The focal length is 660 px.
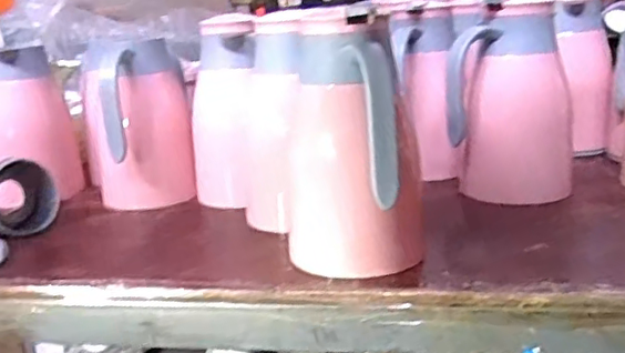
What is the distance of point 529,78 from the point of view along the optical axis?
817mm

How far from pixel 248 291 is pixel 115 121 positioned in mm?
347

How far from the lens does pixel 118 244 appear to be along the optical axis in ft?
2.786

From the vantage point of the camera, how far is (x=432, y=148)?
922mm

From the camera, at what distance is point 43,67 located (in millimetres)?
967

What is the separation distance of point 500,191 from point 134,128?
0.487 m

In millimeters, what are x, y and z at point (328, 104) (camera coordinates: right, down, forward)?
(15, -68, 634)

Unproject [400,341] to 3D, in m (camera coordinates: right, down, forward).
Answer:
(0.079, 0.148, 0.598)

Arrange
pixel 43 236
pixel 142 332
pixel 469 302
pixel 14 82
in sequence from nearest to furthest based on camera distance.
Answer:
1. pixel 469 302
2. pixel 142 332
3. pixel 43 236
4. pixel 14 82

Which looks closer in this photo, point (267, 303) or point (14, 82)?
point (267, 303)

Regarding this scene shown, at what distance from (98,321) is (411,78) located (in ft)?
1.730

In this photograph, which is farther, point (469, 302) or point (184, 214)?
point (184, 214)

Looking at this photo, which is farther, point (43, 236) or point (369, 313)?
point (43, 236)

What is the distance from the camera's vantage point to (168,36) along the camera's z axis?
72.02 inches

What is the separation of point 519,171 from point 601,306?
12.12 inches

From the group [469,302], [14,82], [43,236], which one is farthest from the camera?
[14,82]

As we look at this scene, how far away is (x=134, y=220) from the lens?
2.968 feet

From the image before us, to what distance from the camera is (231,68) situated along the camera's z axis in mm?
855

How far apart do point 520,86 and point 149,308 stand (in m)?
0.512

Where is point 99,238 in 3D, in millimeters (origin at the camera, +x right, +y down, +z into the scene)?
(-278, 80, 864)

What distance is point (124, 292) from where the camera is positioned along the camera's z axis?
0.629 metres

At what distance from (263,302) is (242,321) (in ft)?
0.096

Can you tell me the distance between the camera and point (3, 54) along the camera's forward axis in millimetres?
937
